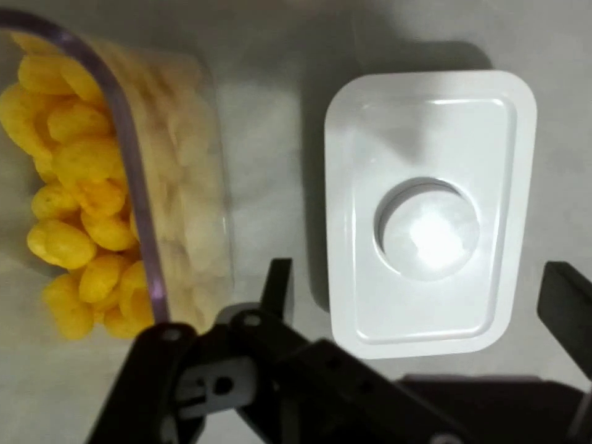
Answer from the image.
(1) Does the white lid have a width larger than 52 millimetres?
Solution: Yes
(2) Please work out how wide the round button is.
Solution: Around 56 millimetres
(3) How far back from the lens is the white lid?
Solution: Around 234 millimetres
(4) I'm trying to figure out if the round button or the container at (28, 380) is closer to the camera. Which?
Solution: The round button
